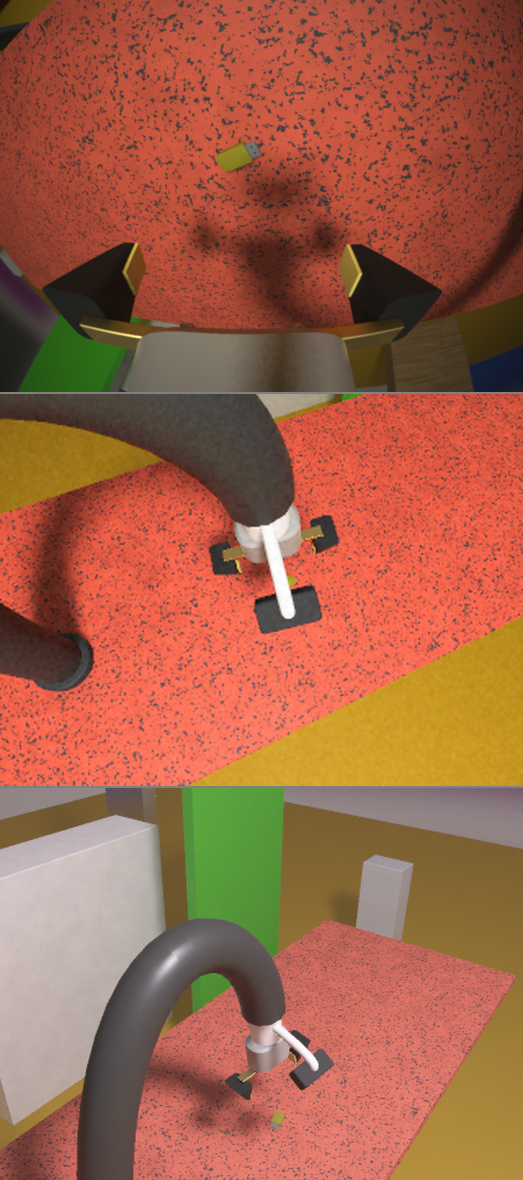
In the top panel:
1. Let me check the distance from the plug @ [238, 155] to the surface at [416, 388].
around 2298 mm
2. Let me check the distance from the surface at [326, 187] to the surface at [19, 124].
around 412 mm
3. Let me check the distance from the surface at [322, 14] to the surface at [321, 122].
around 89 mm
